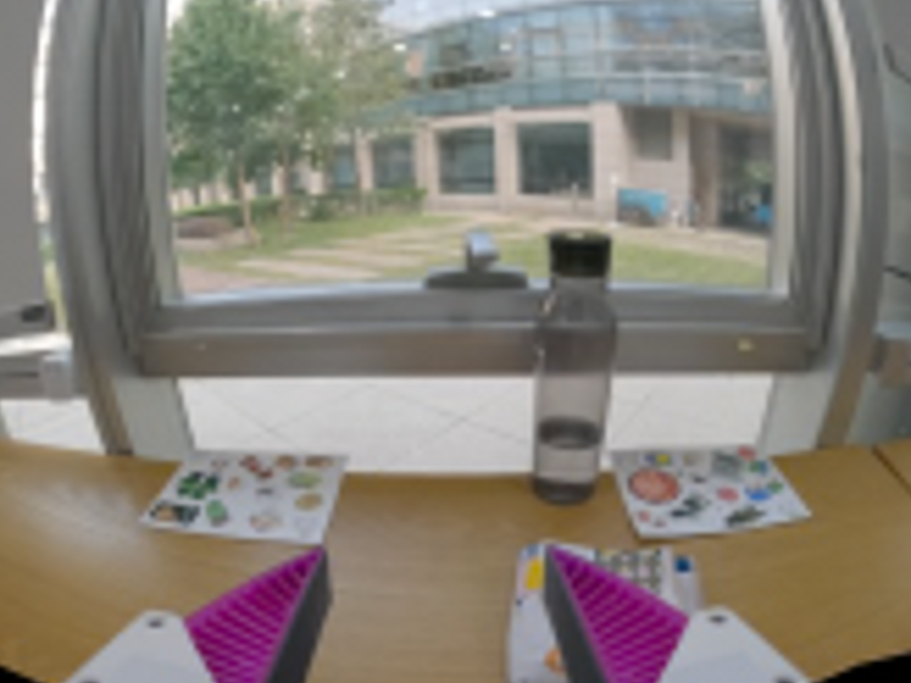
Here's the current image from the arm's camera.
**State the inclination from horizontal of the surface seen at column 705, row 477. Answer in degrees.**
1°

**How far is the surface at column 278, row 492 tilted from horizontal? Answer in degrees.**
1°

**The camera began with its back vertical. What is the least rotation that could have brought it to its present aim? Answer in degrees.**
20°

